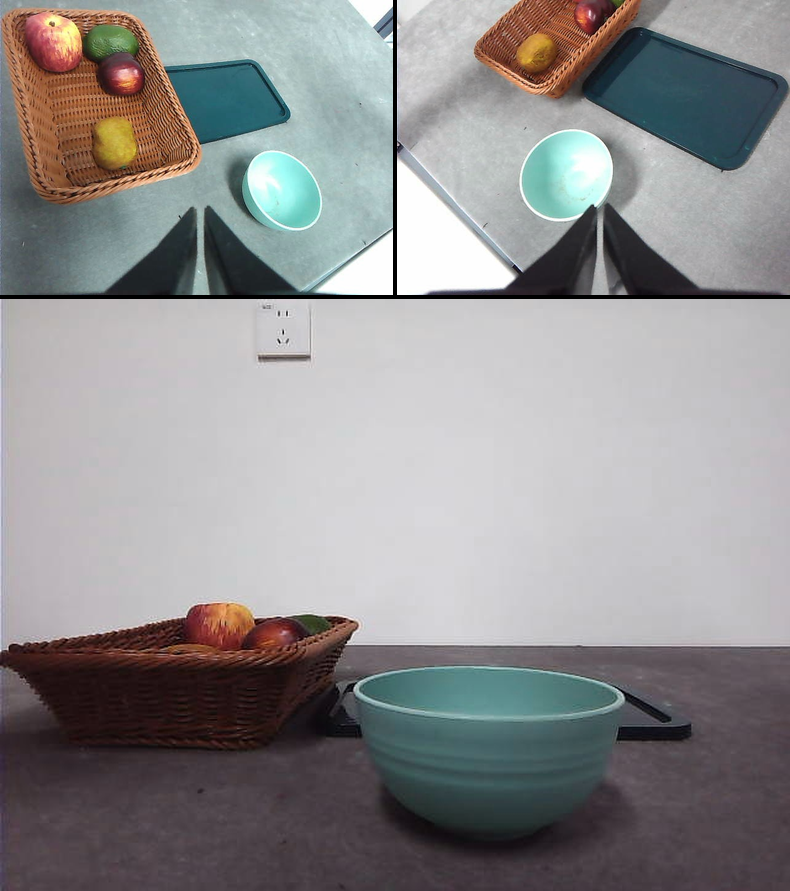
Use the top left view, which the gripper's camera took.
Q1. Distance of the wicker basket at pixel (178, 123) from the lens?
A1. The depth is 38.5 cm.

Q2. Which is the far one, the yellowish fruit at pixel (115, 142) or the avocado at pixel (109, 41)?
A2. It's the avocado.

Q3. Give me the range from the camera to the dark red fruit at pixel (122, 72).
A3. It's roughly 38.9 cm from the lens.

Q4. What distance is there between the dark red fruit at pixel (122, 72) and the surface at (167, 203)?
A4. ~19.2 cm

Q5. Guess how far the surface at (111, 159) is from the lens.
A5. 33.5 cm or so.

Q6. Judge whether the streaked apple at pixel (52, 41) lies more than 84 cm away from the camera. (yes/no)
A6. No

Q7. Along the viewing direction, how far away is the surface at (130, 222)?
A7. Approximately 35.3 cm.

